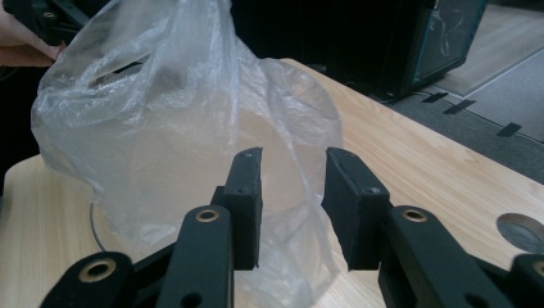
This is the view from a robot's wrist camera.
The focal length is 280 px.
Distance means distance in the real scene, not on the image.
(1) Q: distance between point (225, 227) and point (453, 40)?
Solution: 1.94 meters
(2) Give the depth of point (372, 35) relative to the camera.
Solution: 1.33 meters
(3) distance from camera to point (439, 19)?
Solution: 1.39 meters
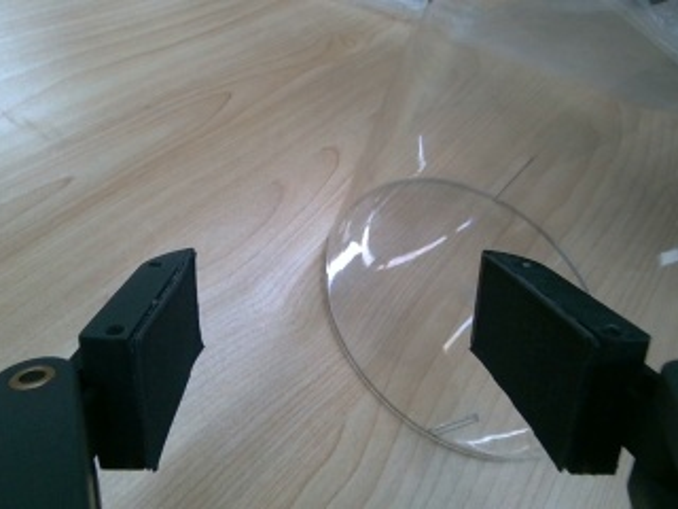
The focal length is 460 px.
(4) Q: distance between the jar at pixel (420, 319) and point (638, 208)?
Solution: 0.19 meters
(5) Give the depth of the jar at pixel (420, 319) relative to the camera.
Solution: 0.21 meters
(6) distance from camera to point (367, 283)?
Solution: 0.21 meters
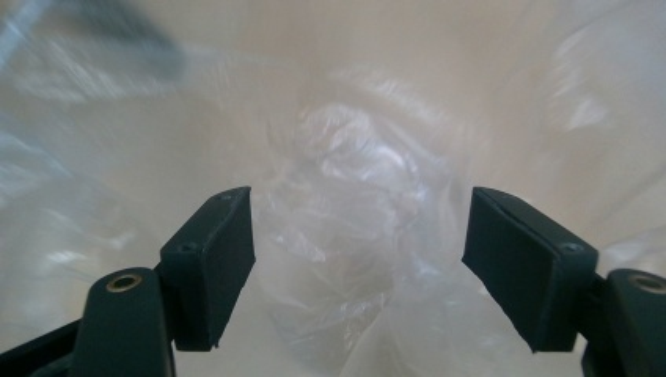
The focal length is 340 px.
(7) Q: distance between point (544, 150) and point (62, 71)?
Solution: 0.35 meters
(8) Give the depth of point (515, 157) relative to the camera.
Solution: 0.21 meters
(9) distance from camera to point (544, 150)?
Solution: 0.21 meters
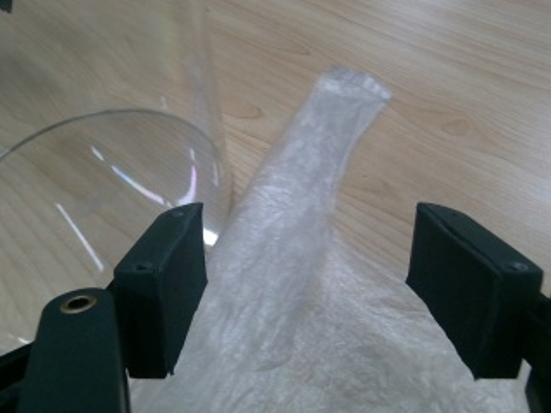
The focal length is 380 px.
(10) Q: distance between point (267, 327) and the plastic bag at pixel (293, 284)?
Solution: 0.02 meters
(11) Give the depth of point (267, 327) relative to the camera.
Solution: 0.14 meters
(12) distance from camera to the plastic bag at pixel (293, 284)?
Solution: 0.15 meters
